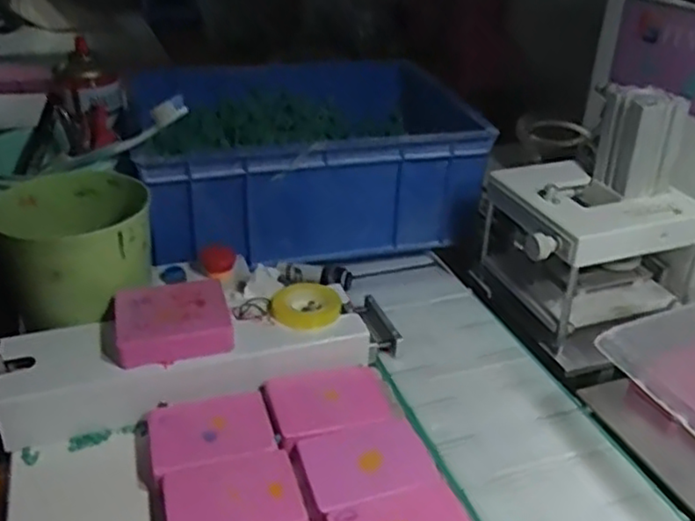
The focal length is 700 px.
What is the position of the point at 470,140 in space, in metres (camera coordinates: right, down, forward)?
(0.117, -0.114, 0.665)

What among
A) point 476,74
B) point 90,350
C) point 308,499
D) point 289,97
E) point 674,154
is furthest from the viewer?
point 476,74

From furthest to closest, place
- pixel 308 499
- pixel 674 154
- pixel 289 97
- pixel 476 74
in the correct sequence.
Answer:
pixel 476 74 → pixel 289 97 → pixel 674 154 → pixel 308 499

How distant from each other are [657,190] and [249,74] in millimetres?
459

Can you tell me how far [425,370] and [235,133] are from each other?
409mm

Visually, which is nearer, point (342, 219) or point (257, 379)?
point (257, 379)

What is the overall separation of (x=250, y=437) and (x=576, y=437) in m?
0.219

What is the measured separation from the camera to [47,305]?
1.691 feet

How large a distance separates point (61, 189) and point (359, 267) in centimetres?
28.0

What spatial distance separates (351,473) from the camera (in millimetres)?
426

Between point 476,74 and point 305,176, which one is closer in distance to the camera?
point 305,176

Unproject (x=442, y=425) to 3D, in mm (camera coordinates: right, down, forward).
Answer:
(65, 114, 489)

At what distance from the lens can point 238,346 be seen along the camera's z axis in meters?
0.489

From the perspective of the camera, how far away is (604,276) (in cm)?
60.2

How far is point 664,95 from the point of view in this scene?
552mm

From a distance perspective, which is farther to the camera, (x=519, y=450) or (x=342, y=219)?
(x=342, y=219)

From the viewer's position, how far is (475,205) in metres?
0.706

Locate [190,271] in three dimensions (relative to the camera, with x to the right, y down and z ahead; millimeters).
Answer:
(-134, 9, 596)

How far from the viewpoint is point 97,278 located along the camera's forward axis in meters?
0.507

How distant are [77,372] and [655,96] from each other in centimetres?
47.7

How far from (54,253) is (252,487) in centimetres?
20.9

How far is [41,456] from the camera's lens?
46.2 cm

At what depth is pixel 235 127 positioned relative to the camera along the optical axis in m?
0.812
